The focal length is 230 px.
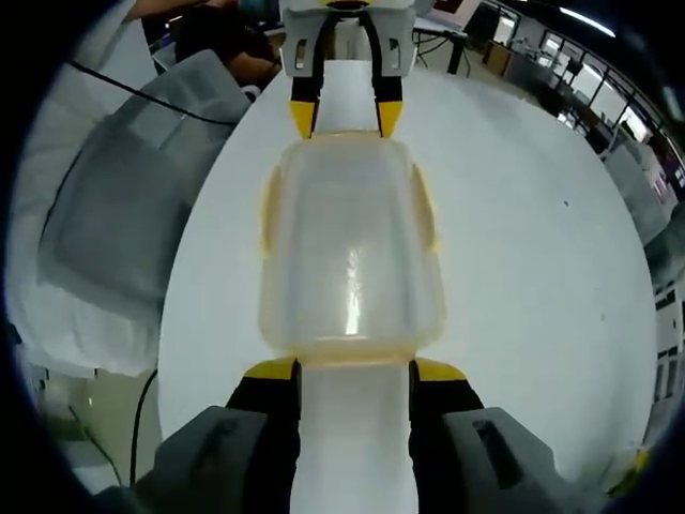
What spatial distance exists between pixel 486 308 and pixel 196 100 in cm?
51.1

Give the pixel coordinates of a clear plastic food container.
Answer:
[352,252]

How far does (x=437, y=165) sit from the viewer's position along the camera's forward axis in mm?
266

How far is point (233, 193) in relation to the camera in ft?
0.792

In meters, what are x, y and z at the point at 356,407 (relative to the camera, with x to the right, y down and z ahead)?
(0.006, 0.120, 0.158)

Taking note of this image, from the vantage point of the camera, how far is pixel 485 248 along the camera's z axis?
8.58 inches

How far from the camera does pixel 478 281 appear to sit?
0.203 metres

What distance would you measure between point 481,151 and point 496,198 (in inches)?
4.04

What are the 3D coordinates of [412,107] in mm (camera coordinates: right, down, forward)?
(113, -277, 331)

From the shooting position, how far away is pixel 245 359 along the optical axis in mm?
170

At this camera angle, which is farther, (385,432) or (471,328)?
(471,328)

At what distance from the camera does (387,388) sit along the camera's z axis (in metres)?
0.165

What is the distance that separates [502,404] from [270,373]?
8.52 inches

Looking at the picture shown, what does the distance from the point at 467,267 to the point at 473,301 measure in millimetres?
36

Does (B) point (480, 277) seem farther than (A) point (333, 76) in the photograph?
No

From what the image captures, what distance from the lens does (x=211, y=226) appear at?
22.3 centimetres

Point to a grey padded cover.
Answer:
[128, 213]

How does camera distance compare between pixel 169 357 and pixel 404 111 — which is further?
pixel 404 111

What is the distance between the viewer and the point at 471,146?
293mm

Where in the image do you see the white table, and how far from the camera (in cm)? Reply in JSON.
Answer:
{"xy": [535, 237], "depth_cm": 22.8}
